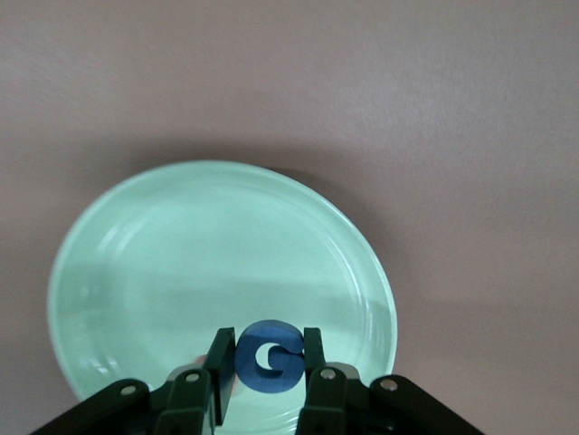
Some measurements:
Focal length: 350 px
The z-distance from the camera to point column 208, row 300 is 8.4 in.
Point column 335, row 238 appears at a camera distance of 7.6 in.
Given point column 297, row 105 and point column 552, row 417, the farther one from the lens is point column 552, row 417.
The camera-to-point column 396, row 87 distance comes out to 7.3 in.
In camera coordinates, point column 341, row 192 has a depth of 7.8 in.
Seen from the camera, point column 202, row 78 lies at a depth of 7.5 in.
